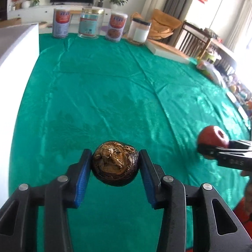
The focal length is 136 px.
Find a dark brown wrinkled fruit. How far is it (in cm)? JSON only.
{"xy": [115, 162], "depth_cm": 9.7}
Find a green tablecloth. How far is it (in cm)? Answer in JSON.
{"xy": [94, 86], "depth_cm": 28.2}
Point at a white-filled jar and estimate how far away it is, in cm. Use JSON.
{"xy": [139, 31], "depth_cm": 46.7}
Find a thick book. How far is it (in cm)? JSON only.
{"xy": [168, 51], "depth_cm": 51.1}
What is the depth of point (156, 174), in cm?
8.2
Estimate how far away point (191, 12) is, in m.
1.631
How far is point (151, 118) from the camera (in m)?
0.265
